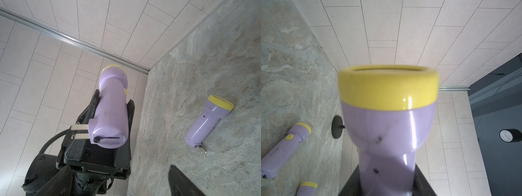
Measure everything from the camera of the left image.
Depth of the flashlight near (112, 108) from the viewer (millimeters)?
132

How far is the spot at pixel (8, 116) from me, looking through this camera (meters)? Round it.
0.51

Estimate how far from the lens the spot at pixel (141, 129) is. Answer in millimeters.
645

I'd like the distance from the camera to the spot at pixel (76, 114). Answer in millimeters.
624

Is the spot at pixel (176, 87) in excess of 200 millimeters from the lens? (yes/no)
Yes

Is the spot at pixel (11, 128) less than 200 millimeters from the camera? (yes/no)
No

